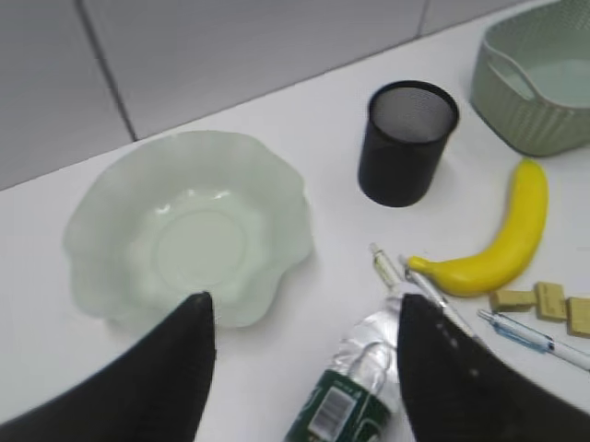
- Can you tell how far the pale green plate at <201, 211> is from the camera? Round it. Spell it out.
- forty-seven centimetres
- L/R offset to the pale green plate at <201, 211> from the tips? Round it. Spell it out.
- left: ten centimetres
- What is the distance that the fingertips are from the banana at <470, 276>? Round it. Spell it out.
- thirty-one centimetres
